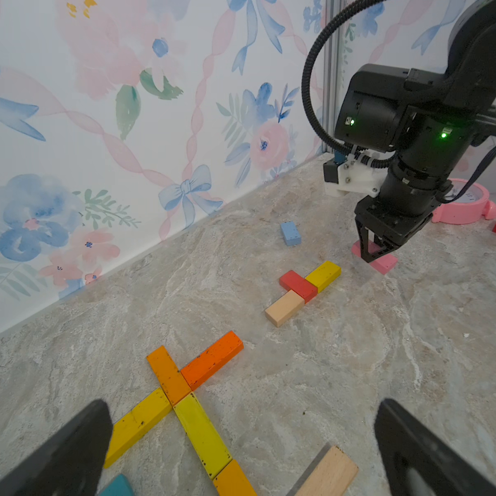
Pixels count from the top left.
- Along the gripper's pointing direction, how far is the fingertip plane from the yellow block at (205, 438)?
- Close to 0.127 meters.
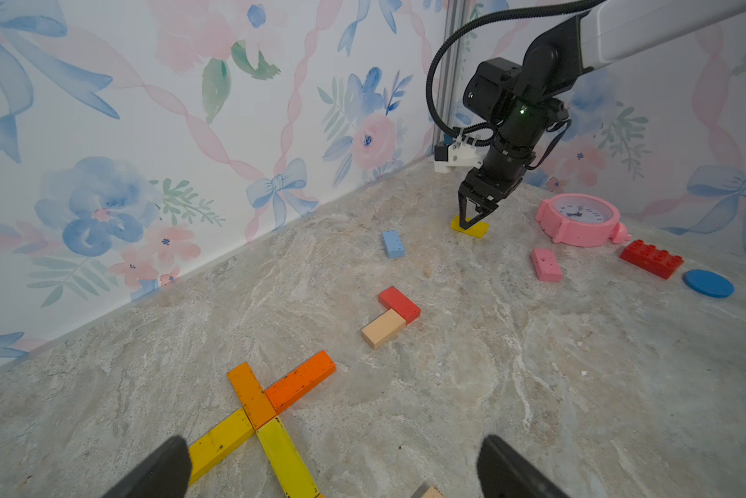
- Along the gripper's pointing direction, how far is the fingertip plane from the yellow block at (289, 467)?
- Close to 0.131 meters.
